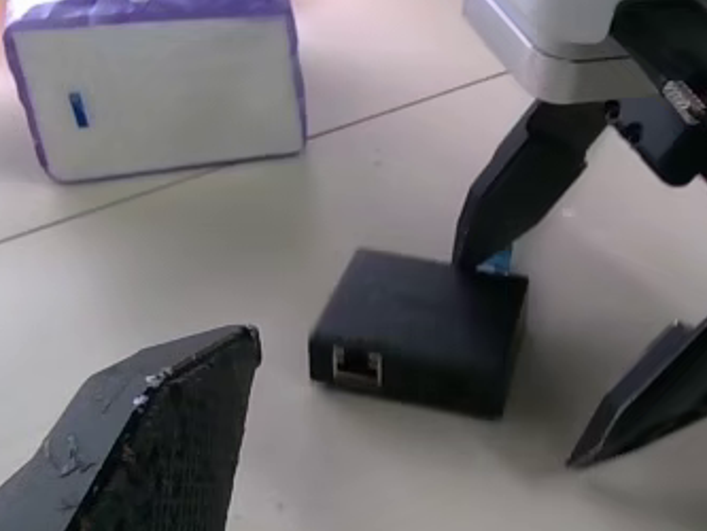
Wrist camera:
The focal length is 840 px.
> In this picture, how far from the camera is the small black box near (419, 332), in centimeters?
~22.6 centimeters
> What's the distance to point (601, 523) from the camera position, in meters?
~0.188 meters
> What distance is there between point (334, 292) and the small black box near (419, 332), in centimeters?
~3.0 centimeters
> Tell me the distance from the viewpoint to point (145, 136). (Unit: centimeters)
~30.5 centimeters
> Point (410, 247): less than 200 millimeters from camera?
no
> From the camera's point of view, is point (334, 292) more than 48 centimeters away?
no
